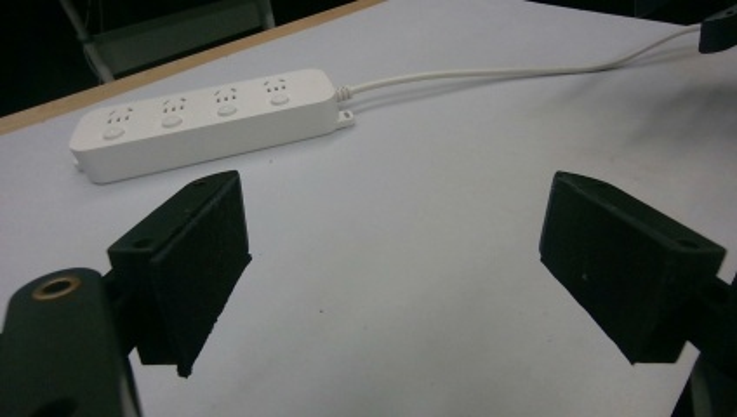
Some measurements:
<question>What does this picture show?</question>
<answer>Two dark gripper jaws reach over a white tabletop, with a white power strip and its cord lying near the far edge.</answer>
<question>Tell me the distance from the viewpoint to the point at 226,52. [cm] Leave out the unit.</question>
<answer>54.0</answer>
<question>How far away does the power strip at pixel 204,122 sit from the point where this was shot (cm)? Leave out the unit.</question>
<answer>28.9</answer>
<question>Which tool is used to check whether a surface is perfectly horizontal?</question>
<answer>A spirit level</answer>
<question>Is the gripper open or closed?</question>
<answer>The gripper is open.</answer>
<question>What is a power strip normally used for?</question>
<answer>It lets several electrical devices be plugged in from one wall outlet.</answer>
